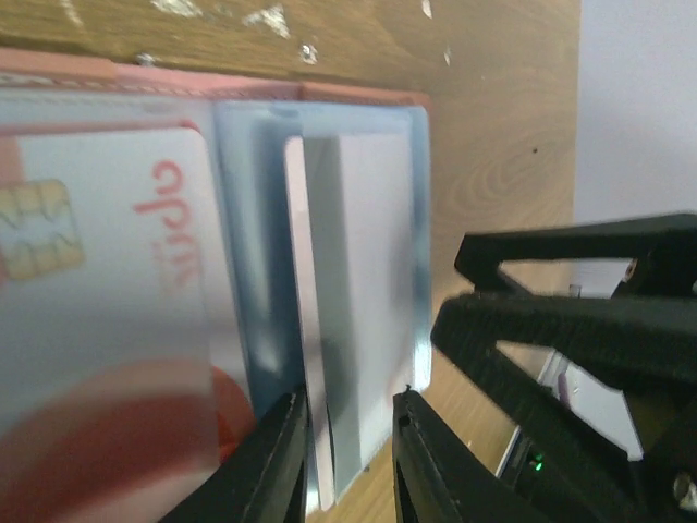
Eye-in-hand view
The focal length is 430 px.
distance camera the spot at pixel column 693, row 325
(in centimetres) 8.3 centimetres
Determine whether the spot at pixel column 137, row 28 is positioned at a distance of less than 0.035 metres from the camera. No
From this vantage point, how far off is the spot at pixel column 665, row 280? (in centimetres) 13.5 centimetres
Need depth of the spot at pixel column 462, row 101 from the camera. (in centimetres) 18.2 centimetres
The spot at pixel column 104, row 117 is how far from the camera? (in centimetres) 5.8 centimetres
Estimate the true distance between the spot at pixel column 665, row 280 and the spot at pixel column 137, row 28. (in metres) 0.157 metres
